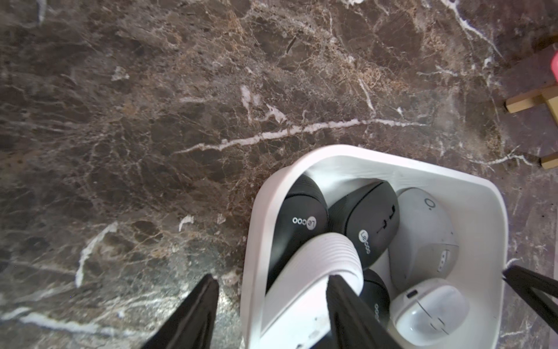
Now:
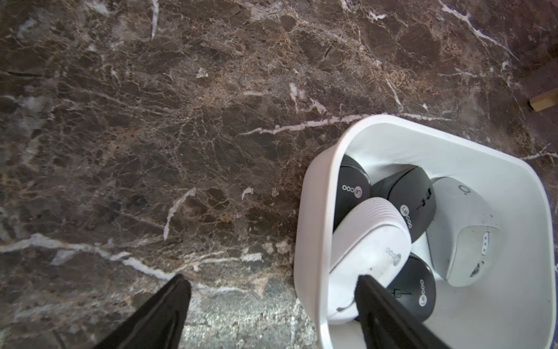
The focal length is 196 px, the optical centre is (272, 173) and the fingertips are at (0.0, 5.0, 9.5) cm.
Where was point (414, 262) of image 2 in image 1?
[371, 286]
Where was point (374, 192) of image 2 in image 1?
[334, 213]
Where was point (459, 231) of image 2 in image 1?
[418, 249]
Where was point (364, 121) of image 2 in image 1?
[318, 151]
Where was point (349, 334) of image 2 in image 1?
out of view
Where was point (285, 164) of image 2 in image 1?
[233, 185]
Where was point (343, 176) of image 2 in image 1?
[293, 208]
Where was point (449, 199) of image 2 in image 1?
[413, 213]
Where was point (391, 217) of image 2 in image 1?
[341, 261]
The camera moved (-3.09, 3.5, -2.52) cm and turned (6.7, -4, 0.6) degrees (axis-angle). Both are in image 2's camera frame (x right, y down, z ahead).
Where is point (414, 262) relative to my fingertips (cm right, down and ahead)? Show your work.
Same point in image 1: (371, 286)
Lens distortion: small
Corrected for the turn = (371, 286) rotated by (-6.7, 4, -0.6) degrees = (399, 323)
Shift in y = 323 − 262 = 61 px
Pixels from centre = 323 − 173 = 150 px
Depth = (focal length × move down − pixels from centre × move ahead) ÷ shift = (196 × 3.5 − 150 × (-2.52)) ÷ 61 = (686 − (-378)) ÷ 61 = 1064 ÷ 61 = 17.4 cm
Right of the camera ≈ 12.7 cm
Down from the camera ≈ 7.4 cm
From the fingertips = (right, down, depth) − fingertips = (12.7, 7.4, 17.4) − (0.0, 5.0, 9.5) = (12.7, 2.4, 7.9) cm
Between the fingers? no
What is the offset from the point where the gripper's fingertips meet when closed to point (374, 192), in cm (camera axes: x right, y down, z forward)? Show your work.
Same point in image 1: (334, 213)
Lens distortion: small
Corrected for the turn = (334, 213) rotated by (-6.7, 4, -0.6) degrees = (352, 238)
Shift in y = 238 − 192 = 46 px
Pixels from centre = 238 − 173 = 65 px
Depth = (focal length × move down − pixels from centre × move ahead) ÷ shift = (196 × 3.5 − 65 × (-2.52)) ÷ 46 = (686 − (-163.8)) ÷ 46 = 849.8 ÷ 46 = 18.5 cm
Right of the camera ≈ 9.6 cm
Down from the camera ≈ 1.6 cm
From the fingertips = (right, down, depth) − fingertips = (9.6, 1.6, 18.5) − (0.0, 5.0, 9.5) = (9.6, -3.4, 9.0) cm
Between the fingers? no
